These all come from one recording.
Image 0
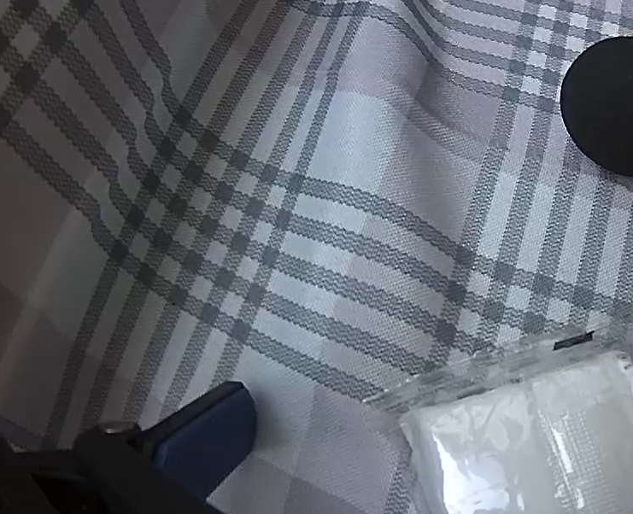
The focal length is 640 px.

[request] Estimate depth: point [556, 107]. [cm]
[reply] 16.7 centimeters, roughly.
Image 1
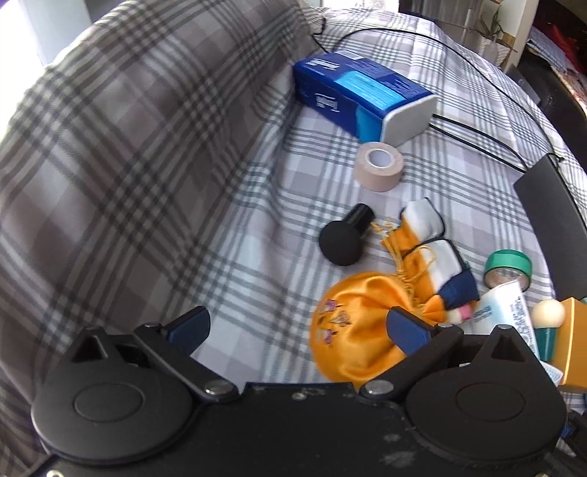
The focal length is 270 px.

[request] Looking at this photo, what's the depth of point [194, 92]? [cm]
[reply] Somewhere near 17.8 centimeters.
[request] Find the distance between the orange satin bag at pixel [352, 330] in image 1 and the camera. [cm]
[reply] The orange satin bag at pixel [352, 330] in image 1 sits about 15.4 centimeters away.
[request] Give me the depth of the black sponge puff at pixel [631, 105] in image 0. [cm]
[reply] The black sponge puff at pixel [631, 105] in image 0 sits about 13.5 centimeters away.
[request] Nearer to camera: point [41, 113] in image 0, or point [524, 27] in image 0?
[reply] Point [41, 113] in image 0 is nearer the lens.
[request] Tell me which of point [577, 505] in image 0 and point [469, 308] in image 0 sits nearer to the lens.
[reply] That's point [577, 505] in image 0.
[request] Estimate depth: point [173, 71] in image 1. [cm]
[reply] 15.8 centimeters.
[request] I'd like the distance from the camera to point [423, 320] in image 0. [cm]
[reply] Around 14.8 centimeters.
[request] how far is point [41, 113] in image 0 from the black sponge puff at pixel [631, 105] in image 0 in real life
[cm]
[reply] About 13.6 centimeters.
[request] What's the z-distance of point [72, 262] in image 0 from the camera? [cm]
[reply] Approximately 14.6 centimeters.
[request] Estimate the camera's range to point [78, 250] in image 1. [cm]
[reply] I'd say 11.8 centimeters.
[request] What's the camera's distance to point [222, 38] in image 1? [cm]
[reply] 19.0 centimeters.
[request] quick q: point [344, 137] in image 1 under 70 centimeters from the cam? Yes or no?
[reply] Yes.
